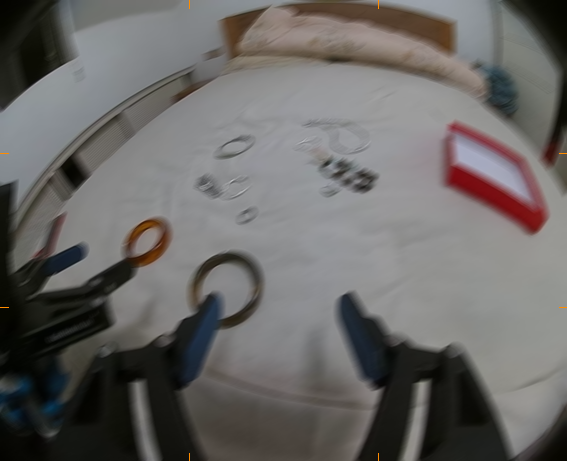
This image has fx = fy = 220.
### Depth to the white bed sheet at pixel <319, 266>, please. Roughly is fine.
The white bed sheet at pixel <319, 266> appears at a camera distance of 20 cm.

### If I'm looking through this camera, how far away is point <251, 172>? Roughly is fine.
Looking through the camera, point <251, 172> is about 31 cm away.

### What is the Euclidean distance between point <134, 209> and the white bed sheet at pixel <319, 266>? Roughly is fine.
Measured in 3D, the distance from point <134, 209> to the white bed sheet at pixel <319, 266> is 32 cm.

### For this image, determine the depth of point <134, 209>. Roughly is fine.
The z-distance from the camera to point <134, 209> is 32 cm.

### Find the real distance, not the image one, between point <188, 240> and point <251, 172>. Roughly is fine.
The distance from point <188, 240> to point <251, 172> is 14 cm.

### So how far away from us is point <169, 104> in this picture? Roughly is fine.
Looking through the camera, point <169, 104> is about 141 cm away.

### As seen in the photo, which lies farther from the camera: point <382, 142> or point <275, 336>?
Out of point <382, 142> and point <275, 336>, the one further from the camera is point <382, 142>.

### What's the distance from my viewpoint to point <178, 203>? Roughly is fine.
The camera is separated from point <178, 203> by 30 cm.

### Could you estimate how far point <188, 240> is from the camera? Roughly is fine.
The distance from the camera to point <188, 240> comes out to 25 cm.

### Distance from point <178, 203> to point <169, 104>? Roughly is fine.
A straight line from point <169, 104> to point <178, 203> would be 173 cm long.

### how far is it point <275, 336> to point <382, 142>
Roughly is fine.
A string stretched from point <275, 336> to point <382, 142> would measure 35 cm.

